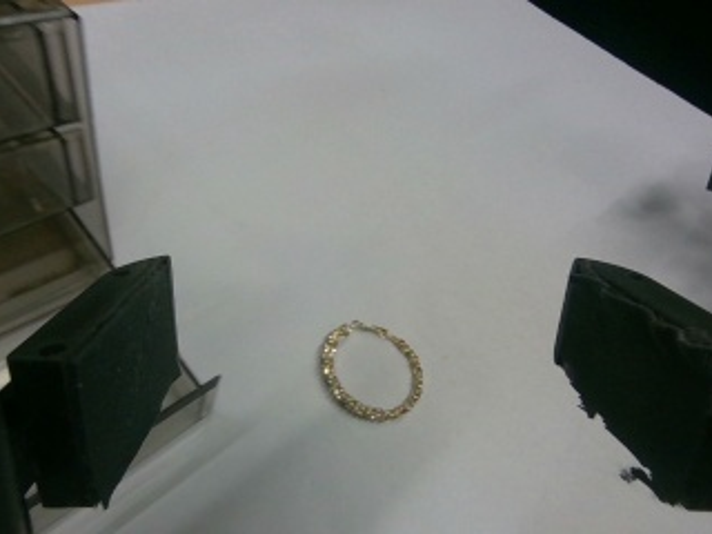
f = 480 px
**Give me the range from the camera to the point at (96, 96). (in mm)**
249

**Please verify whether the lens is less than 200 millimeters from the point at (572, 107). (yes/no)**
no

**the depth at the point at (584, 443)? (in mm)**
208

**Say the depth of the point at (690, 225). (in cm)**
33.9

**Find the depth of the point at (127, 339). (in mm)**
76

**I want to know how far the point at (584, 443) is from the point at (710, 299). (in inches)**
6.0

